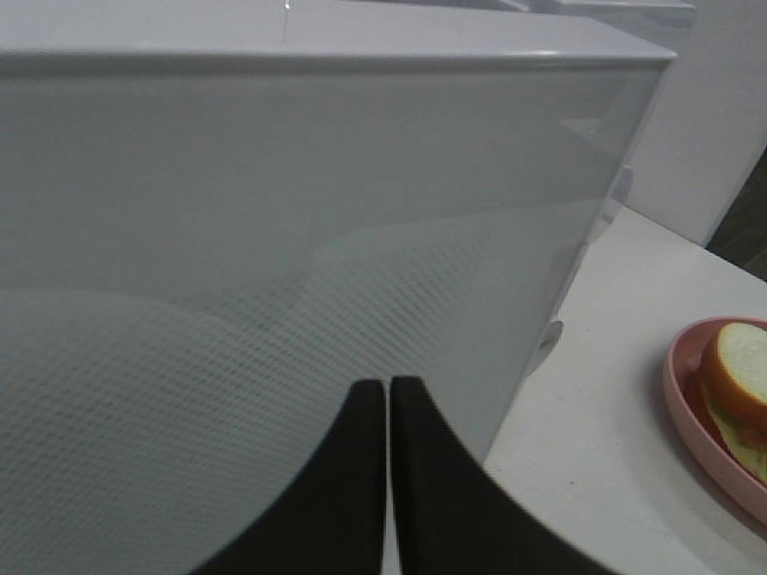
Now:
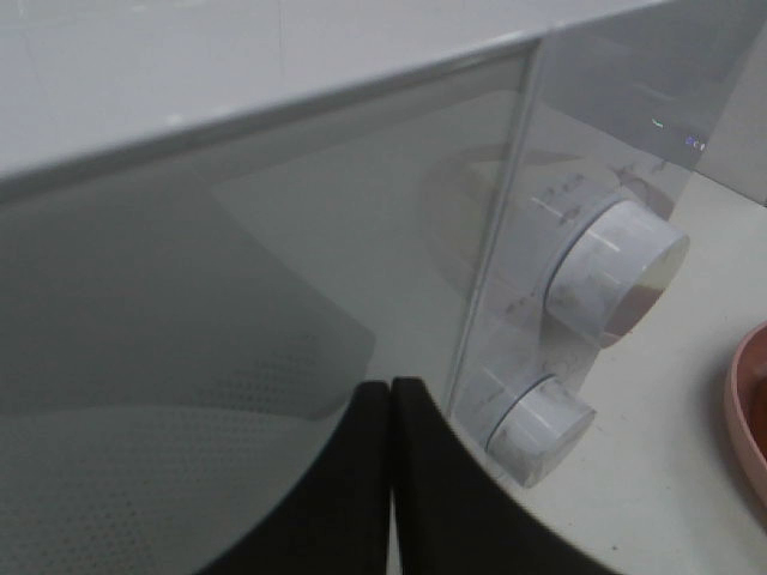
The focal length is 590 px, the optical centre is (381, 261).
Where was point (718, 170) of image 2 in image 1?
[660, 214]
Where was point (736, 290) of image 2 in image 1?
[674, 305]
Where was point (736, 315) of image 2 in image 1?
[674, 323]
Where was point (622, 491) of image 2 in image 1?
[579, 443]
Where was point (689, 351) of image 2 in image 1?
[635, 347]
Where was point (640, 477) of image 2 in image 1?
[594, 434]
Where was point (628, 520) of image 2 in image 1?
[584, 463]
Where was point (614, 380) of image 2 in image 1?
[572, 363]
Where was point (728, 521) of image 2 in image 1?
[665, 471]
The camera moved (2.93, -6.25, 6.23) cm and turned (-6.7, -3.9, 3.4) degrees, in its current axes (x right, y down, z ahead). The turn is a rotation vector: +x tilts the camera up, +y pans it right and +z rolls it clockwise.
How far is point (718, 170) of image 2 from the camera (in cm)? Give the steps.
Same point in image 1: (660, 214)
Lens distortion: small
Corrected for the turn = (660, 214) rotated by (6.7, 3.9, -3.4) degrees = (711, 122)
Shift in y = 122 - 170 = -48 px
Pixels from centre = 122 - 261 = -139 px
Depth = (focal length × move down - pixels from centre × move ahead) / shift = (590 × (-6.25) - (-139) × 6.23) / (-48) = (-3687.5 - (-865.97)) / (-48) = -2821.53 / (-48) = 58.8 cm
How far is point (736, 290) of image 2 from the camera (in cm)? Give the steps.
Same point in image 1: (674, 305)
Lens distortion: small
Corrected for the turn = (674, 305) rotated by (6.7, 3.9, -3.4) degrees = (726, 217)
Shift in y = 217 - 290 = -73 px
Pixels from centre = 217 - 261 = -44 px
Depth = (focal length × move down - pixels from centre × move ahead) / shift = (590 × (-6.25) - (-44) × 6.23) / (-73) = (-3687.5 - (-274.12)) / (-73) = -3413.38 / (-73) = 46.8 cm
